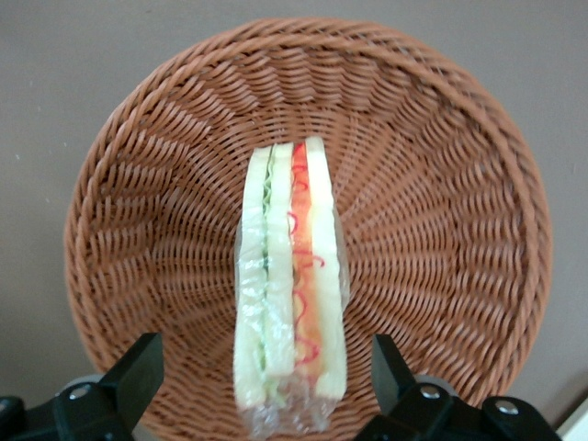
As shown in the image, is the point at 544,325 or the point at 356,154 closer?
the point at 356,154

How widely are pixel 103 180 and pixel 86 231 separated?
0.032 m

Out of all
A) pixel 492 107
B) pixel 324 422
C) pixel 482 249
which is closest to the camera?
pixel 324 422

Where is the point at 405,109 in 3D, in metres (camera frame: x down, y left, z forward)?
(-0.073, -0.068, 0.223)

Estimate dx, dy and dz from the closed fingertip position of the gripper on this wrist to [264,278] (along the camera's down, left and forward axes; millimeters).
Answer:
(-28, 3, 2)

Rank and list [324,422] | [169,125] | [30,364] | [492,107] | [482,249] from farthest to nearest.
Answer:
[30,364] → [482,249] → [169,125] → [492,107] → [324,422]

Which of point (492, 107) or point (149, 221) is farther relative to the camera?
point (149, 221)

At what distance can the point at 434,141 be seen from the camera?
0.231m

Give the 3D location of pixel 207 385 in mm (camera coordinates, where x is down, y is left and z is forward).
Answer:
(118, 66, 262)

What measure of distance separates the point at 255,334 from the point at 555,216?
247 mm

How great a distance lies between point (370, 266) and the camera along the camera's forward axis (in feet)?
0.841

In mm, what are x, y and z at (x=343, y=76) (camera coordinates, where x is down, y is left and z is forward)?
(-90, -28, 216)

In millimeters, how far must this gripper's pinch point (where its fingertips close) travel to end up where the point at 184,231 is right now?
123

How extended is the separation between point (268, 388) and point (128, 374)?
0.183 ft

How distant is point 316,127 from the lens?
24.1 centimetres

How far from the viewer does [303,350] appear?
15.0cm

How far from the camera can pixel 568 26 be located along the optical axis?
0.808ft

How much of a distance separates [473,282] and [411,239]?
52mm

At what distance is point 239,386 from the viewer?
0.148 meters

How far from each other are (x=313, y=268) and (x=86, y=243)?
14.4 centimetres

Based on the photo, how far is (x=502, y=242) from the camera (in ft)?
0.738

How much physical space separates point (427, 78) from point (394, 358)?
0.149 meters

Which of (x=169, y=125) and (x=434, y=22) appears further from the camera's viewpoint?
(x=434, y=22)

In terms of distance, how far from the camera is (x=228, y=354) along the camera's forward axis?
0.878 feet

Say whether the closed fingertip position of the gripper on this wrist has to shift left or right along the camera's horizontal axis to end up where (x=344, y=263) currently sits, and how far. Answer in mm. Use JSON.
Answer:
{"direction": "right", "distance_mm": 37}

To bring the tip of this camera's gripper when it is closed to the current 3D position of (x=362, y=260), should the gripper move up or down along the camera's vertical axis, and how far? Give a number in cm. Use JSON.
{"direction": "up", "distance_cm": 2.7}

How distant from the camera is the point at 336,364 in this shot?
15.1cm
